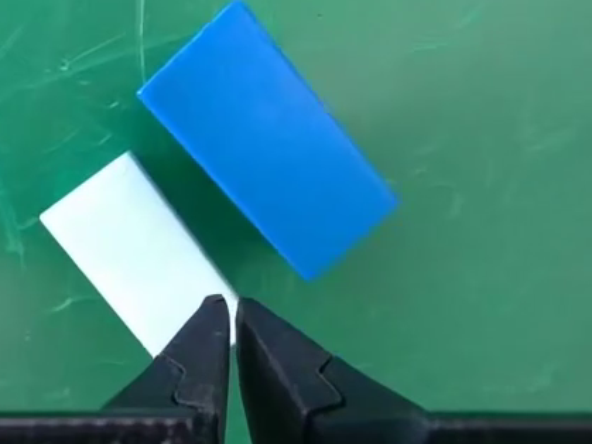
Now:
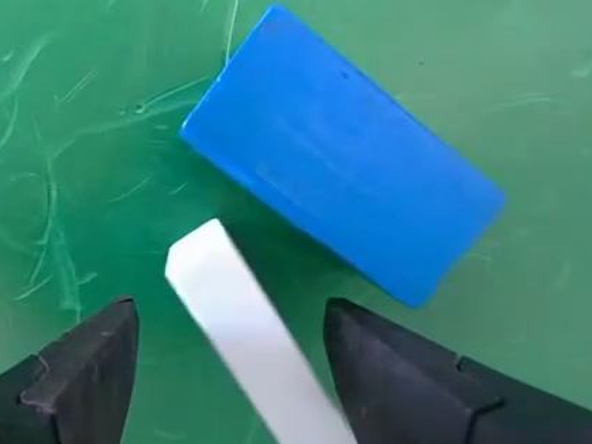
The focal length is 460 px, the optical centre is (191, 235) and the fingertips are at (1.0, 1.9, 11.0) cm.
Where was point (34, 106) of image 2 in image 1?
out of view
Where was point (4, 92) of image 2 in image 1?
out of view
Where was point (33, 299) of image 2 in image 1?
out of view
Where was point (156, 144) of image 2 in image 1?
[81, 99]
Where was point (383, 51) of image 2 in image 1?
[284, 7]
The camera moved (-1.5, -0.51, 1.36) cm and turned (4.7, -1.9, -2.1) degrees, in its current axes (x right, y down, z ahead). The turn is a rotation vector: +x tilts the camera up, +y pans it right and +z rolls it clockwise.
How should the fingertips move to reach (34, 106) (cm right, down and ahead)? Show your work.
In image 1: out of view, so can't triangulate
Depth by eye ≈ 10.5 cm
Right of the camera = (x - centre x) · depth / focal length = (34 - 191) · 10.5 / 460 = -3.6 cm
Down from the camera = (y - centre y) · depth / focal length = (106 - 235) · 10.5 / 460 = -2.9 cm
From the fingertips = (right, down, depth) - fingertips = (-3.6, -2.9, 10.5) - (1.0, 1.9, 11.0) = (-4.6, -4.8, -0.5) cm
Would closing now pinch that exact spot? no
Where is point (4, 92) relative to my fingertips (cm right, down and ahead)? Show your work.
In image 1: out of view, so can't triangulate
Depth by eye ≈ 10.5 cm
Right of the camera = (x - centre x) · depth / focal length = (4 - 191) · 10.5 / 460 = -4.3 cm
Down from the camera = (y - centre y) · depth / focal length = (92 - 235) · 10.5 / 460 = -3.3 cm
From the fingertips = (right, down, depth) - fingertips = (-4.3, -3.3, 10.5) - (1.0, 1.9, 11.0) = (-5.3, -5.2, -0.5) cm
Would closing now pinch that exact spot? no
